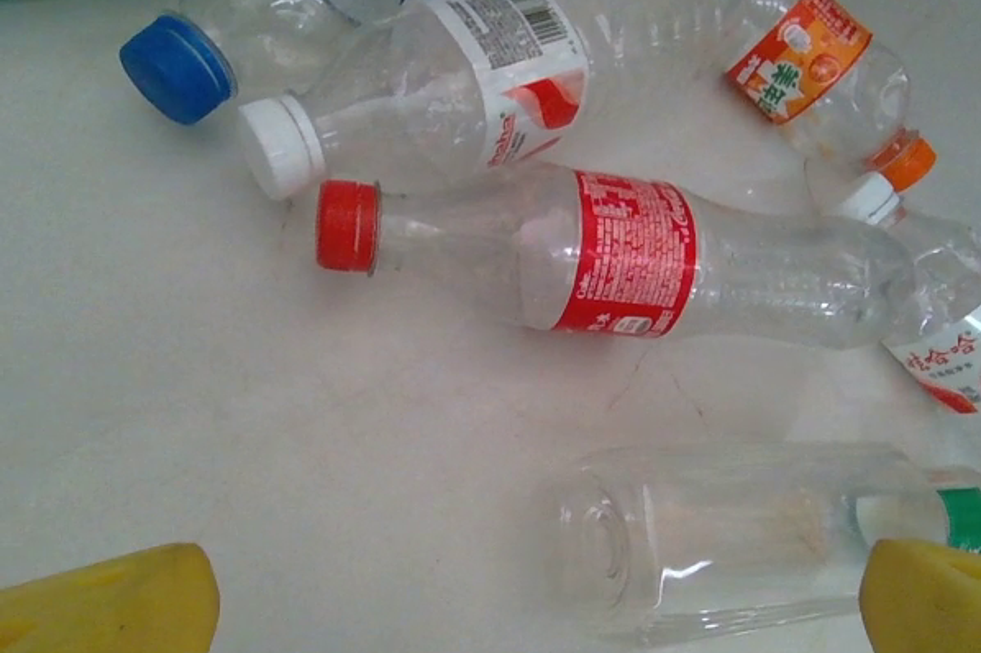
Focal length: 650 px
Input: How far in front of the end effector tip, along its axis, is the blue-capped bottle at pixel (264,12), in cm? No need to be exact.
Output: The blue-capped bottle at pixel (264,12) is 19 cm ahead.
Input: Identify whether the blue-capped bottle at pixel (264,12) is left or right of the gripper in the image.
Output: That's left.
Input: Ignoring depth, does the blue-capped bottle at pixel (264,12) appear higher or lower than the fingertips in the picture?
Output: In the picture, the blue-capped bottle at pixel (264,12) appears higher than the fingertips.
